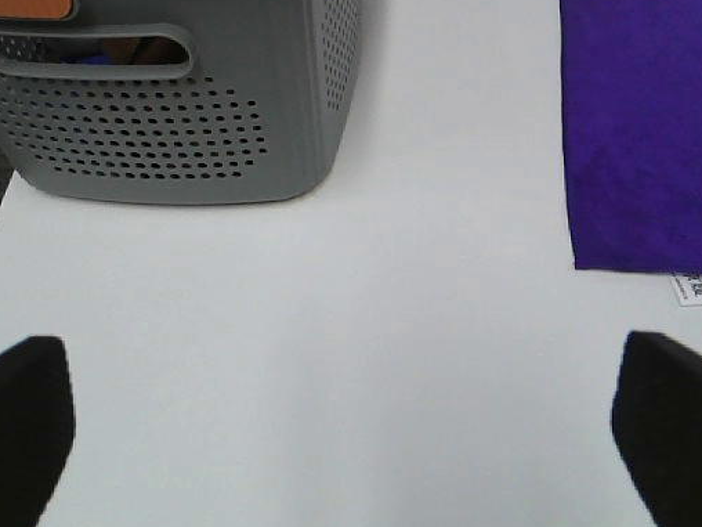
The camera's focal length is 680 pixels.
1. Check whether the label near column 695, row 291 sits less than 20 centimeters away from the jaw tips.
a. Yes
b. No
b. No
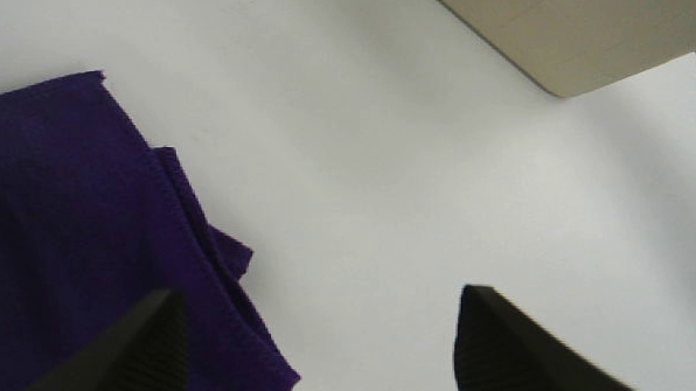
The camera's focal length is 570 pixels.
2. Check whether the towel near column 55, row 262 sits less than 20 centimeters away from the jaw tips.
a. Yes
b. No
a. Yes
